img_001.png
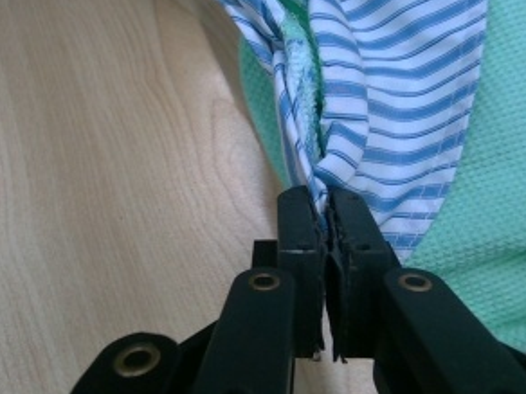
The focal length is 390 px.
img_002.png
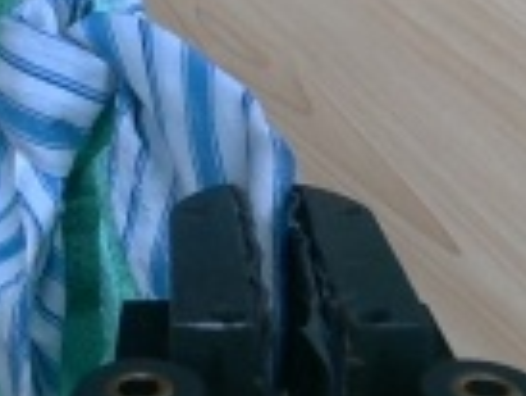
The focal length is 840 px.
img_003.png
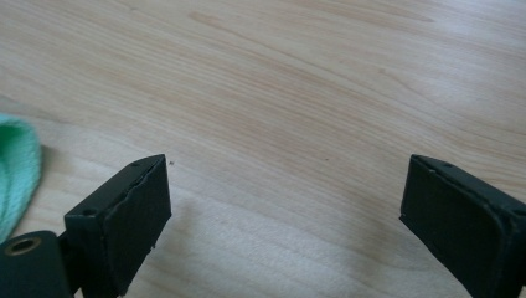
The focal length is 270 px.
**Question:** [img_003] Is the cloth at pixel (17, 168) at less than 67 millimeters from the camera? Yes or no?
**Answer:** no

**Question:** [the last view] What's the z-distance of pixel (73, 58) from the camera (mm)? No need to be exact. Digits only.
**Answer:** 143

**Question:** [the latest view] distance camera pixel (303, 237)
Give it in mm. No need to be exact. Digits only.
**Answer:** 104

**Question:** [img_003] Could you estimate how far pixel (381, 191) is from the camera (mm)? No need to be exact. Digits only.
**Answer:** 114

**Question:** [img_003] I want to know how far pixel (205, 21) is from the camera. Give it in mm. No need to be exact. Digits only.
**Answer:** 160

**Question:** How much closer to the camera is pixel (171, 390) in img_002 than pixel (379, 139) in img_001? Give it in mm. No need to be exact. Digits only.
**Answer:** 43

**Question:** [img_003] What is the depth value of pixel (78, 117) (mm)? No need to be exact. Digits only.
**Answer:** 126

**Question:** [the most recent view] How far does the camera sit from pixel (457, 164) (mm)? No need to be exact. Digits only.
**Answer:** 121

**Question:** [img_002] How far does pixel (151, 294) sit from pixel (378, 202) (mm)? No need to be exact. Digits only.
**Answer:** 201

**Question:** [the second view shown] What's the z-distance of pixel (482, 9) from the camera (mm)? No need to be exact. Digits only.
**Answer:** 350

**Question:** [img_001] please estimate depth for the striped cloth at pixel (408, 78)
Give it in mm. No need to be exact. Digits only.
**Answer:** 120

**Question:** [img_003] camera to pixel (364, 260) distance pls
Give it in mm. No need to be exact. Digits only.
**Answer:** 101

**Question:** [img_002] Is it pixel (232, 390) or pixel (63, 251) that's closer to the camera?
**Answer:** pixel (232, 390)

